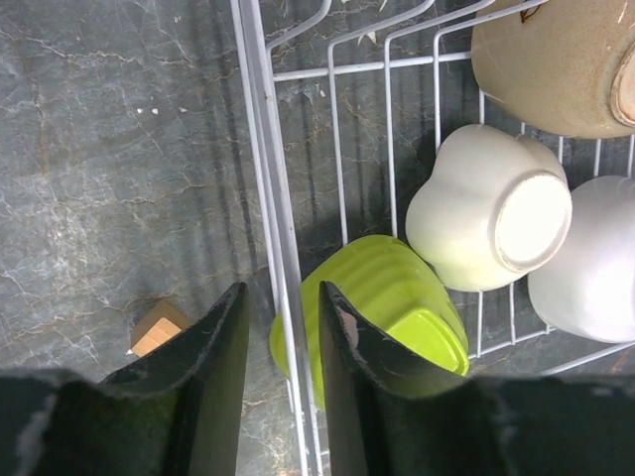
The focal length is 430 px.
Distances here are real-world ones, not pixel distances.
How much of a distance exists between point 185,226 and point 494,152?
16.4cm

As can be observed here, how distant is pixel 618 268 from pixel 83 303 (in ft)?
0.971

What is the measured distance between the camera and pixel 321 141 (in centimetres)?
24.4

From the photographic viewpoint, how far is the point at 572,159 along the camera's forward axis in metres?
0.313

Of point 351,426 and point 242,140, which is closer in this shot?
point 351,426

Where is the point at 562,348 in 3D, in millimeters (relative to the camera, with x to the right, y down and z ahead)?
(198, 90, 361)

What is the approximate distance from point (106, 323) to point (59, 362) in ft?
0.107

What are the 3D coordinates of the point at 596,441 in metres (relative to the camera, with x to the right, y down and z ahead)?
(0.020, 0.015, 0.032)

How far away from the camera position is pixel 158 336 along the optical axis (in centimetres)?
21.3

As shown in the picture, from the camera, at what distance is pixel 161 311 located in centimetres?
22.0

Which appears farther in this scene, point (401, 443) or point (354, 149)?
point (354, 149)

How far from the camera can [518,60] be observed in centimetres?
19.6

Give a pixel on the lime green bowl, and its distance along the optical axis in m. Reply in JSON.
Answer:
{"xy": [386, 297], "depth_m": 0.209}

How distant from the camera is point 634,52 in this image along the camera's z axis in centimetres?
17.1

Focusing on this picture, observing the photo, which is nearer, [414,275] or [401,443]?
[401,443]

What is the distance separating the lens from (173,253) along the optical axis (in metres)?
0.229

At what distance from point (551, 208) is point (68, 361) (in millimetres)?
264

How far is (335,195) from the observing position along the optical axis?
0.255 m
